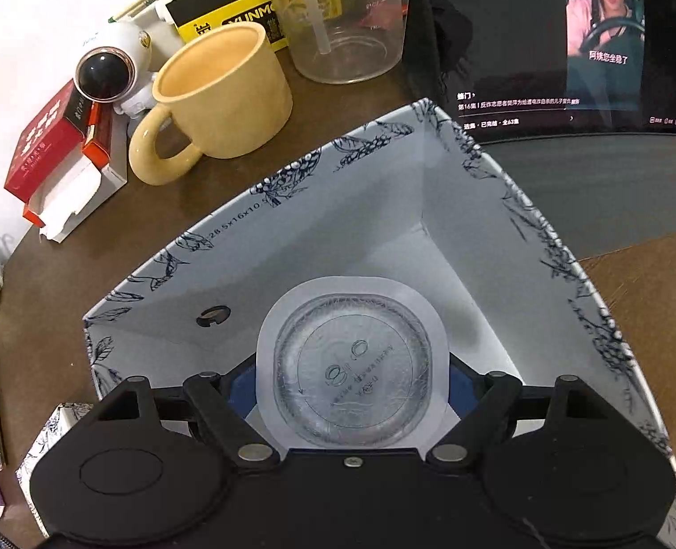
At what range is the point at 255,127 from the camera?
0.727 ft

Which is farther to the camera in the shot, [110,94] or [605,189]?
[110,94]

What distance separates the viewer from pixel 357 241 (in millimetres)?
165

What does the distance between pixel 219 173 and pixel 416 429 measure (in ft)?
0.73

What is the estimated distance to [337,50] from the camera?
22.1 cm

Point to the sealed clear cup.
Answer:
(352, 366)

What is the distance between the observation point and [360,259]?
7.26 inches

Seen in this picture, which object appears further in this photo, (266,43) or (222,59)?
(222,59)

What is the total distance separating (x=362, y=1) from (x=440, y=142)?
168 millimetres

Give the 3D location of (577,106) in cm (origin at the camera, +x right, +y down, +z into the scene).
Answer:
(17.3, -12.5, 17.2)

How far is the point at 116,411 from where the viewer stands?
7.3 cm

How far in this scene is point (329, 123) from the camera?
234 mm

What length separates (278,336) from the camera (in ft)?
0.42

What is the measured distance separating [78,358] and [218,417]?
0.25 metres

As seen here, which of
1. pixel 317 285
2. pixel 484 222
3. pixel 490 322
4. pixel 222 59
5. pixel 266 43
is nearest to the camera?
pixel 484 222

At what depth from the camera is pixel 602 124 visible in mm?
179

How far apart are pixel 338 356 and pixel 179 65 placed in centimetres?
24.5

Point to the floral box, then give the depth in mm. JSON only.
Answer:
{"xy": [434, 196], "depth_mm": 142}

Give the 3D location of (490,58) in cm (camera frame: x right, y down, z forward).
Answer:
(9.1, -13.3, 15.6)
